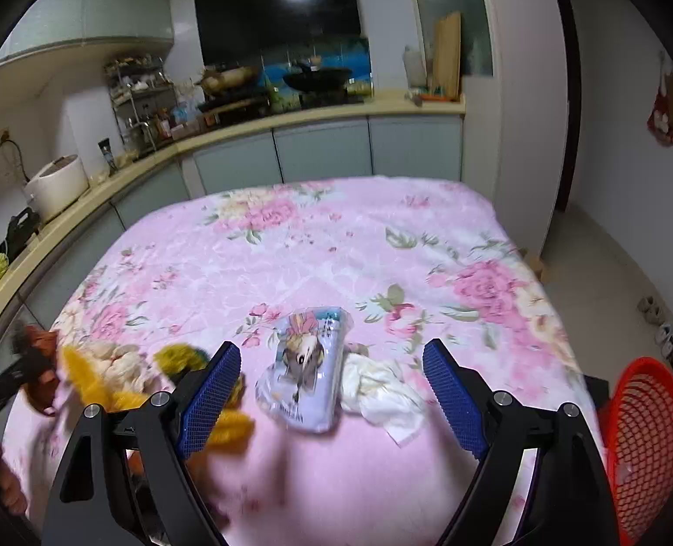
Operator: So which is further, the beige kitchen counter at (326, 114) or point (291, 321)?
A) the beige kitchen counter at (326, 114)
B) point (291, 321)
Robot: A) the beige kitchen counter at (326, 114)
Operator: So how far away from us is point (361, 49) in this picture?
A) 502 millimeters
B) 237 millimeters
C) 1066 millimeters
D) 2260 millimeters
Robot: C) 1066 millimeters
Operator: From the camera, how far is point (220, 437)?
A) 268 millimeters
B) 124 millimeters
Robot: B) 124 millimeters
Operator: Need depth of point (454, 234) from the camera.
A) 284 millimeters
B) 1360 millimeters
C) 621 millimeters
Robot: A) 284 millimeters
